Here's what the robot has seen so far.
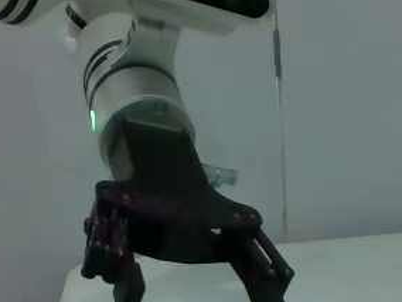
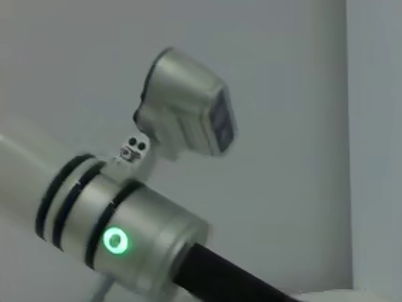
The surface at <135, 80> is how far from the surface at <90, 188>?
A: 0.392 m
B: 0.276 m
A
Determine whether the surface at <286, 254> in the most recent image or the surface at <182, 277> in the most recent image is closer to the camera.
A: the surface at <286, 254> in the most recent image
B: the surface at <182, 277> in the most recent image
B
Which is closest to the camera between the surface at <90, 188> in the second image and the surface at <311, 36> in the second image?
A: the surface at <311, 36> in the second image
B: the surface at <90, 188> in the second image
B
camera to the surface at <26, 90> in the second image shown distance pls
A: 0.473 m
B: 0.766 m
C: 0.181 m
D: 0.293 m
B
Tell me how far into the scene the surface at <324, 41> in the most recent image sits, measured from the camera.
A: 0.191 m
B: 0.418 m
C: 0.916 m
C
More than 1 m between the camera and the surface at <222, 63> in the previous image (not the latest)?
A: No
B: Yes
A
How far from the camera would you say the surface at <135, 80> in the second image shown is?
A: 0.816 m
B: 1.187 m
A
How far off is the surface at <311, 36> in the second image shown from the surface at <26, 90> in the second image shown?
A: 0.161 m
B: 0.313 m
B
